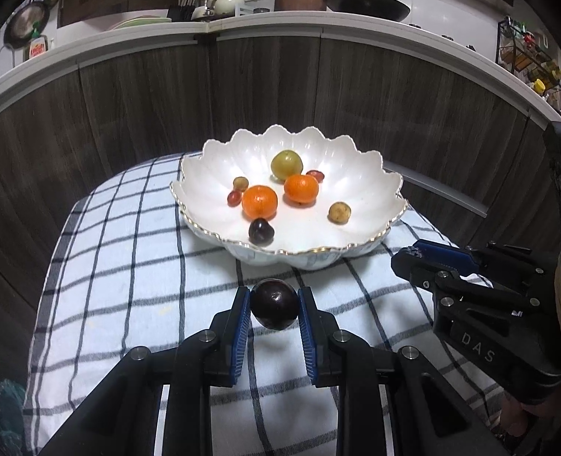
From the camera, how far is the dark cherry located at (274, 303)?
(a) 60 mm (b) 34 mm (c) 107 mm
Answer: c
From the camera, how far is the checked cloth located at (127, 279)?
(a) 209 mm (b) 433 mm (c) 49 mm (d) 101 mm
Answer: a
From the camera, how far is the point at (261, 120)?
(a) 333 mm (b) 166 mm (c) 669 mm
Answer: c
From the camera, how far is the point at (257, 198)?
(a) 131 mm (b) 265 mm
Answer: b
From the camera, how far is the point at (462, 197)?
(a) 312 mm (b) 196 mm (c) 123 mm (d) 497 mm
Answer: d
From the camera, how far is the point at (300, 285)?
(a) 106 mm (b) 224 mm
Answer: b
